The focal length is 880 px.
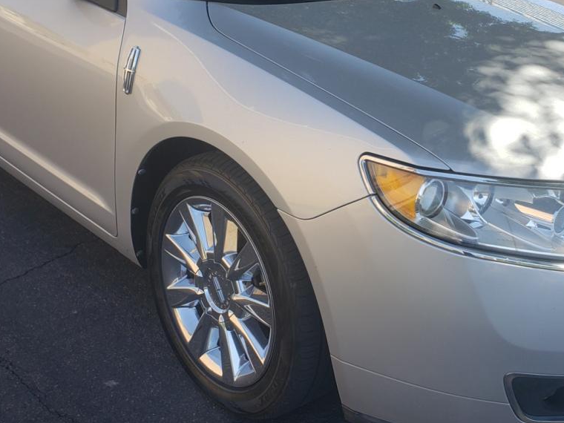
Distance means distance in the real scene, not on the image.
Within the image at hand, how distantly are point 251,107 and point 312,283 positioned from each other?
20.9 inches

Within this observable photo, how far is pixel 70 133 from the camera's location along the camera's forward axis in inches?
130

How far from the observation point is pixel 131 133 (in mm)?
2938

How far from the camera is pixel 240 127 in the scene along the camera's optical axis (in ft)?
8.25

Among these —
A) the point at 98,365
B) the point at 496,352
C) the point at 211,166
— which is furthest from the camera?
the point at 98,365

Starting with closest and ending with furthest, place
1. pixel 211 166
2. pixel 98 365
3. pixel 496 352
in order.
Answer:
1. pixel 496 352
2. pixel 211 166
3. pixel 98 365

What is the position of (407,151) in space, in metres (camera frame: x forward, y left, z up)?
(2.20, -0.32, 0.15)

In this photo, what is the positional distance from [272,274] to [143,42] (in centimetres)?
93

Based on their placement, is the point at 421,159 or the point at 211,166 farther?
the point at 211,166

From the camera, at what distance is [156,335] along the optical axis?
11.1 ft

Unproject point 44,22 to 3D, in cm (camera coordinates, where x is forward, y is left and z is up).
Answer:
(331, 89, 71)

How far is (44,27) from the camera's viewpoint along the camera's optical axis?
10.8ft

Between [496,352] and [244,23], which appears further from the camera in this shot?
[244,23]

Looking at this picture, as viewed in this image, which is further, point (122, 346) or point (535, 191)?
point (122, 346)

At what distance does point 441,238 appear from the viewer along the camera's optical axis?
84.3 inches

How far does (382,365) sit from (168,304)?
1.01 metres

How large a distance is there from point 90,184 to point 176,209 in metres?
0.54

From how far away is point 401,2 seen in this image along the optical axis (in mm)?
3132

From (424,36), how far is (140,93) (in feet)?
3.09

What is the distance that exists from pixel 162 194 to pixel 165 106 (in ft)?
1.03

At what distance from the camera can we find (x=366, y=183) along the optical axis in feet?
7.30

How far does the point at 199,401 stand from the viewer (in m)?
3.01

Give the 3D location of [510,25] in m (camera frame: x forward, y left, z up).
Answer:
(3.00, -0.80, 0.65)
